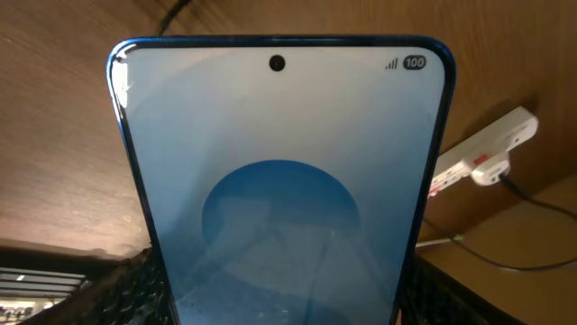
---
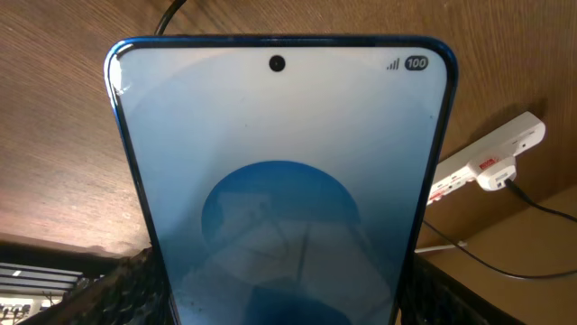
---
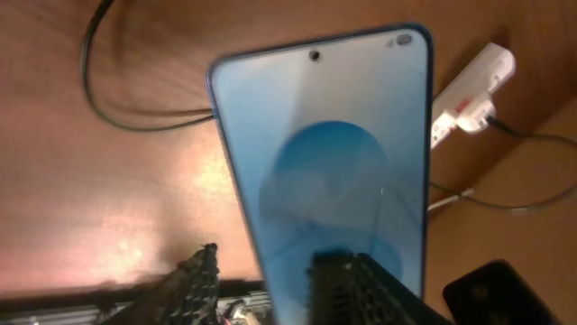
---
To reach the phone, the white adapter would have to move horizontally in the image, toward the left.
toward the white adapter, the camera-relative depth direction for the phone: farther
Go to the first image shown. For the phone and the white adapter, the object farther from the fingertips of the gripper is the white adapter.
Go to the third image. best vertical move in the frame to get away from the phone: down
